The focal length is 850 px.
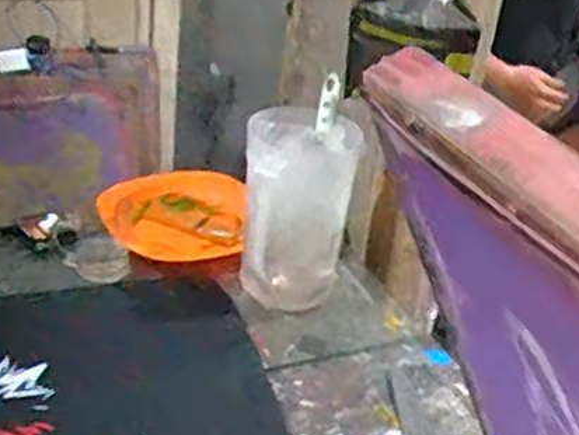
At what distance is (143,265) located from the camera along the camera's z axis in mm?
1120

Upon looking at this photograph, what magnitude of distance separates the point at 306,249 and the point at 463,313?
1.370ft

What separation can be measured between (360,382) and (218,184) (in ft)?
1.377

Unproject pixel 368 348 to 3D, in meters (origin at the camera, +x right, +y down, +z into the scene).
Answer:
(0.095, 0.158, 1.033)

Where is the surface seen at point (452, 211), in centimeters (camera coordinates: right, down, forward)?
(10.8, -0.4, 56.2)

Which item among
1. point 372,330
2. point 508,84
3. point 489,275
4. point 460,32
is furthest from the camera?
point 508,84

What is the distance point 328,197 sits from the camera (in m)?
1.027

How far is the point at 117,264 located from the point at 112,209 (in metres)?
0.120

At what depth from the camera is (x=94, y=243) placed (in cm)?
111.0

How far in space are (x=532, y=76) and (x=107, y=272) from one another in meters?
1.085

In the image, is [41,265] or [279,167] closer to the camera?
[279,167]

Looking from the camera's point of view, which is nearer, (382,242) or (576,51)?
(382,242)

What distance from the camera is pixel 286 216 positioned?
3.356 feet

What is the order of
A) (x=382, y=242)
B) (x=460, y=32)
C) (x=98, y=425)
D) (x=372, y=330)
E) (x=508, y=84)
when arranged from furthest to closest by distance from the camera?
(x=508, y=84), (x=382, y=242), (x=372, y=330), (x=460, y=32), (x=98, y=425)

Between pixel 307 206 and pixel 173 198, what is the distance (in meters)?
0.298

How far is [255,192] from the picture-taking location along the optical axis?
3.273ft

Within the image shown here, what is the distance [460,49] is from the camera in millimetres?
967

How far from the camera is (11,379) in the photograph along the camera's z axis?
83.5 centimetres

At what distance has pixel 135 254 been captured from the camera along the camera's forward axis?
112.1 cm

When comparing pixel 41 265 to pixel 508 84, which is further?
pixel 508 84

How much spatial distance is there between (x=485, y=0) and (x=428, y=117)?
26.81 inches

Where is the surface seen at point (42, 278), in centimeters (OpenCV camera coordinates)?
(-31.5, 7.8, 109.7)

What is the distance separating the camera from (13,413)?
2.701 feet
